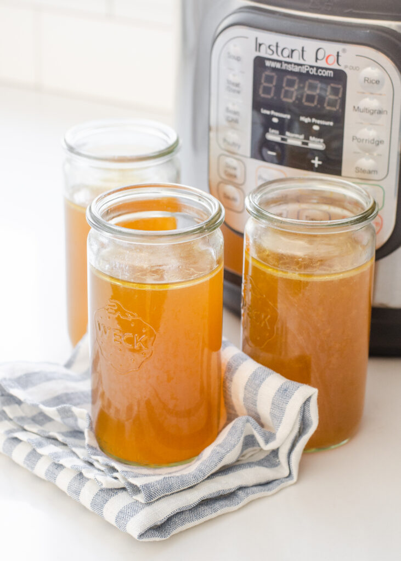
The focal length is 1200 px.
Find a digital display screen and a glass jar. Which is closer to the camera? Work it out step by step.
Digital display screen: at (298, 115), depth: about 84.1 cm
Glass jar: at (156, 321), depth: about 75.8 cm
Compare the depths: 75.8 < 84.1
Closer to the camera: glass jar
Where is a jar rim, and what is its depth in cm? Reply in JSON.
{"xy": [149, 195], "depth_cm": 81.6}
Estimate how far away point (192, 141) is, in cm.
92.9
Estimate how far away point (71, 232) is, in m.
0.902
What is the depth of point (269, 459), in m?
0.803
